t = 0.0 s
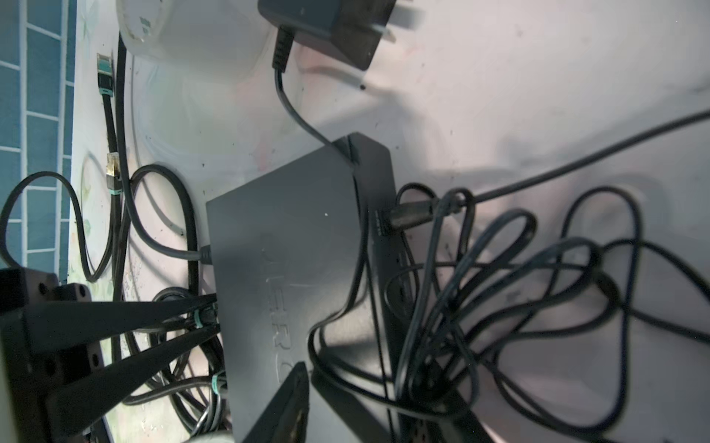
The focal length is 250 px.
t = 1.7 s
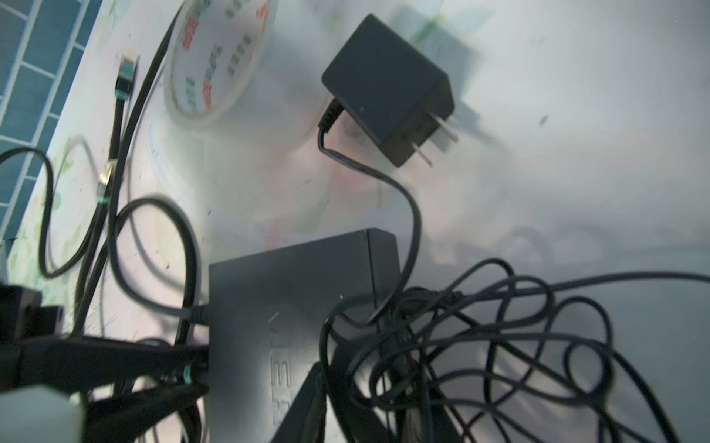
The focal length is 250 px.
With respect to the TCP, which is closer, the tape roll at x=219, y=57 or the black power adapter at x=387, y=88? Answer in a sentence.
Of the tape roll at x=219, y=57 and the black power adapter at x=387, y=88, the fingers are closer to the black power adapter.

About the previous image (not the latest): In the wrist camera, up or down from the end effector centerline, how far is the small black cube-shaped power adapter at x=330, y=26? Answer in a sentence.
In the gripper's frame, the small black cube-shaped power adapter at x=330, y=26's up/down displacement from the approach line is 108mm up.

